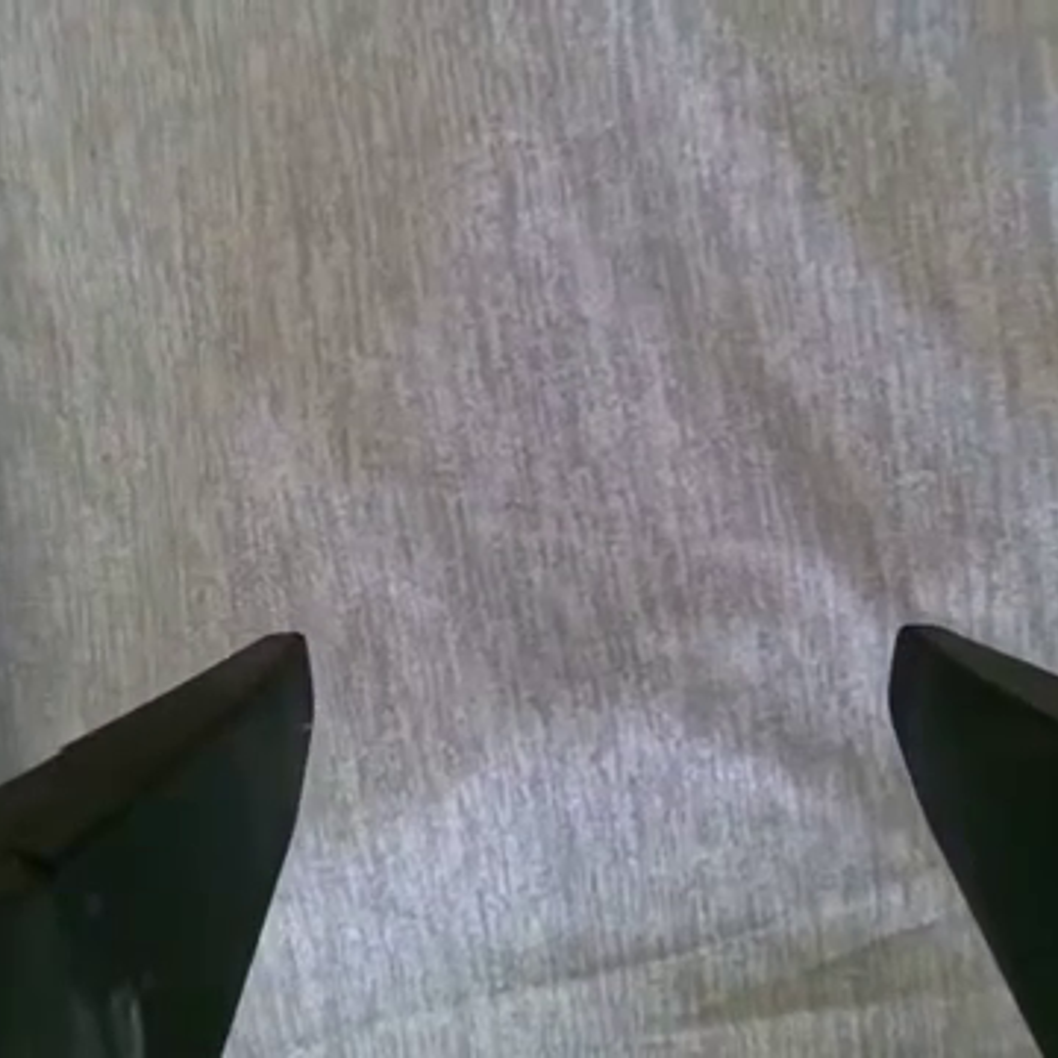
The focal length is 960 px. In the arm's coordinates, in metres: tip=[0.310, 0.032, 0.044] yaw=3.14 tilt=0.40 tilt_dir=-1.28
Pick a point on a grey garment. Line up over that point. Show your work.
Grey garment: pixel (574, 348)
Spot straight below the gripper: (609, 650)
Offset right in the image ≈ -0.006 m
Offset up in the image ≈ 0.049 m
Image right, in the arm's axes = (cos(yaw), sin(yaw)) = (cos(3.14), sin(3.14)) = (-1.000, 0.002)
Image up, in the arm's axes = (-sin(yaw), cos(yaw)) = (-0.002, -1.000)
Move = offset right × image right + offset up × image up = -0.006 × (-1.000, 0.002) + 0.049 × (-0.002, -1.000) = (0.006, -0.049) m
Goal = tip + move = (0.310, 0.032) + (0.006, -0.049) = (0.316, -0.017) m
Length of the move = √(0.006² + (-0.049)²) = 0.049 m
Lined up before the move (within 0.02 m)? 0.049 ≥ 0.02, so no
